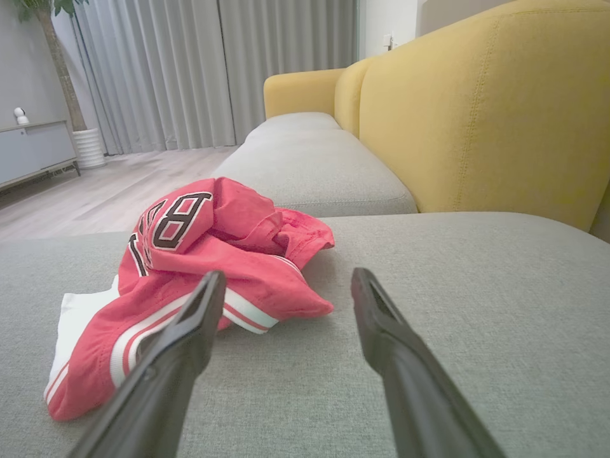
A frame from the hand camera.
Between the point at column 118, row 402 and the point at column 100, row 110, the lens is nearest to the point at column 118, row 402.
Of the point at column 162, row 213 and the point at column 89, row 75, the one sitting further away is the point at column 89, row 75.
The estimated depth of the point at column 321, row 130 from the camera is 1.61 m.
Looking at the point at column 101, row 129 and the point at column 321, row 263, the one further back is the point at column 101, row 129.
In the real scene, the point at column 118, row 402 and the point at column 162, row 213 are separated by 0.21 m, point to point.
